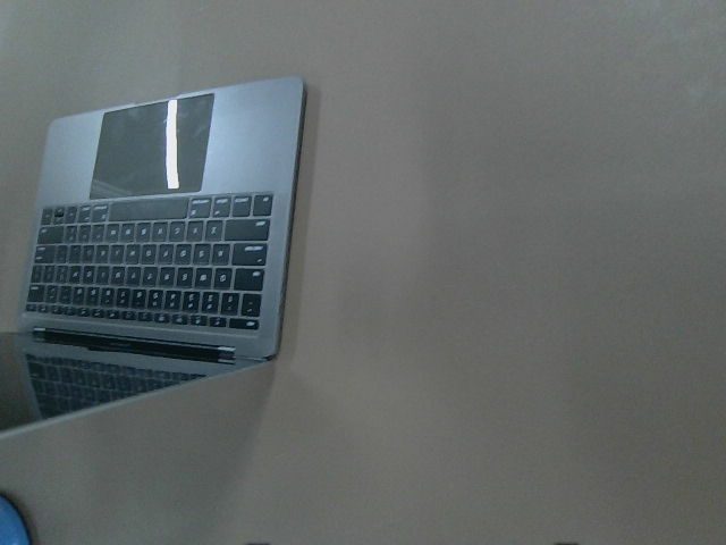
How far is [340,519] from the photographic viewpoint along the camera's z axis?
326 mm

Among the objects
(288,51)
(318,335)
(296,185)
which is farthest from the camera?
(288,51)

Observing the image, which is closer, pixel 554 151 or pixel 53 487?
pixel 554 151

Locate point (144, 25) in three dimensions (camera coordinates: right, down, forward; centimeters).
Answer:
(-20.9, -23.3, 49.7)

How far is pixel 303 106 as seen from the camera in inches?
15.32

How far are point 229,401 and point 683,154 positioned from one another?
0.324 m

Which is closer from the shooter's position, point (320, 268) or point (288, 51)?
point (320, 268)

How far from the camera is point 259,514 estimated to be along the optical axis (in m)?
0.352

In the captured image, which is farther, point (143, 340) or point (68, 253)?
point (68, 253)

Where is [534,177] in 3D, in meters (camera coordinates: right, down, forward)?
(0.100, -0.055, 0.308)

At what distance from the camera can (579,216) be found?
293 millimetres

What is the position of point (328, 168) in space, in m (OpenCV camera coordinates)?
(-0.026, -0.073, 0.374)

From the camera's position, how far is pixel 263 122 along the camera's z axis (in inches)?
15.69

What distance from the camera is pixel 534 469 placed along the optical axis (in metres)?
0.281

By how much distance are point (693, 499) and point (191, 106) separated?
43.2cm

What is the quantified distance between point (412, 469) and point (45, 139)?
0.492m

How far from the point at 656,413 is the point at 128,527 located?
14.85 inches

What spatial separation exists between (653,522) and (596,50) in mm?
256

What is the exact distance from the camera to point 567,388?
0.921ft

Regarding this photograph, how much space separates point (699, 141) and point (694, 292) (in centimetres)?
8.0

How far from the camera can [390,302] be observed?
33.5 centimetres

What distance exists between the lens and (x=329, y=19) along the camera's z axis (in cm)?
39.7

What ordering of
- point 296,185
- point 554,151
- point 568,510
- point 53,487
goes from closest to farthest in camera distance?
point 568,510 < point 554,151 < point 296,185 < point 53,487
